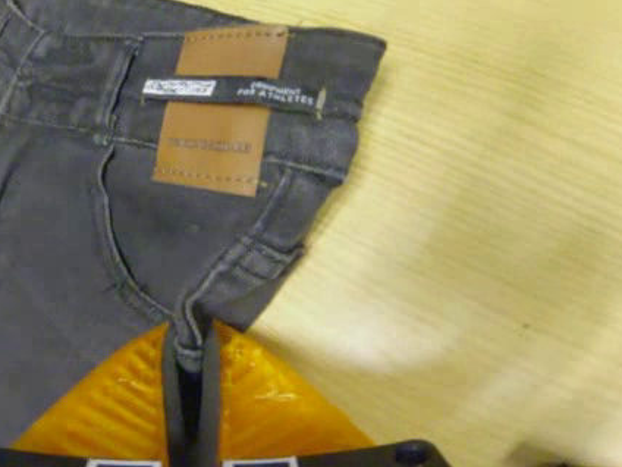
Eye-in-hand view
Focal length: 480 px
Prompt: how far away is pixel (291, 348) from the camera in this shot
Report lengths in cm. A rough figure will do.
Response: 15 cm

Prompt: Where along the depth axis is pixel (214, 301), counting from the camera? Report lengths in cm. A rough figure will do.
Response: 15 cm

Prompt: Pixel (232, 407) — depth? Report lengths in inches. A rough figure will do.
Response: 4 in

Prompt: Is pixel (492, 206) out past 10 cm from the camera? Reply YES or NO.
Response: YES

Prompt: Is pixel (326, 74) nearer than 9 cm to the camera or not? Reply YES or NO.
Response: NO

